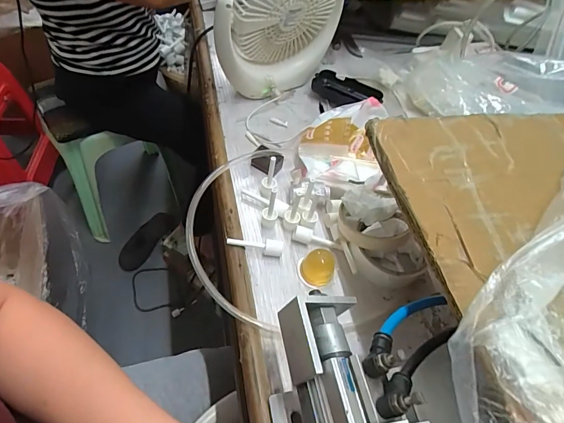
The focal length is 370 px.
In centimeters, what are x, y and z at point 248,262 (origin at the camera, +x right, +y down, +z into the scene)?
(-4.1, 5.8, 42.6)

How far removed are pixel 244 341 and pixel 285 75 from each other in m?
0.431

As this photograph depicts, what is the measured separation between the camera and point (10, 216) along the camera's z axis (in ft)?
2.473

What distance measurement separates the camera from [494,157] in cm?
36.5

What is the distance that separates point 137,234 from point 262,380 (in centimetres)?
94.6

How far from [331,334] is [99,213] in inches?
40.11

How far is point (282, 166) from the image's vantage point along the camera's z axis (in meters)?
0.518

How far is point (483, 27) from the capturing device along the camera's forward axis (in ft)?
2.458

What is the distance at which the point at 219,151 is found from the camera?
50.4 cm

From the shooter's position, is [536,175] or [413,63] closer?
[536,175]

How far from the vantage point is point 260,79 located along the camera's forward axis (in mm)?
574

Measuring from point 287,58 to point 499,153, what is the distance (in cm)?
35.9

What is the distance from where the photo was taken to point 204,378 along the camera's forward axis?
1.707 feet

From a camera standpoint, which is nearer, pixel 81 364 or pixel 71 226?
pixel 81 364

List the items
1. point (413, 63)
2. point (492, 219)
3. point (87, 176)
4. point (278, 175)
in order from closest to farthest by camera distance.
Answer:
point (492, 219) → point (278, 175) → point (413, 63) → point (87, 176)

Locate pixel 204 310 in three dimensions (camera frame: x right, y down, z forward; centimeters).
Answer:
(-23.6, 29.4, 109.1)

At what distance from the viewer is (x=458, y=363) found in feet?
0.772

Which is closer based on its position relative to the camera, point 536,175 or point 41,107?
point 536,175

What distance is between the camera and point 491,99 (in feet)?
1.746

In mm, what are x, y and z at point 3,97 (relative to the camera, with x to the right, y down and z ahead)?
(-830, -341, 1013)

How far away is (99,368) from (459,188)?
0.322m

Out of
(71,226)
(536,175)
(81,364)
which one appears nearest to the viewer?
(81,364)

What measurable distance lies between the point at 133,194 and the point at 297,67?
111.6 centimetres
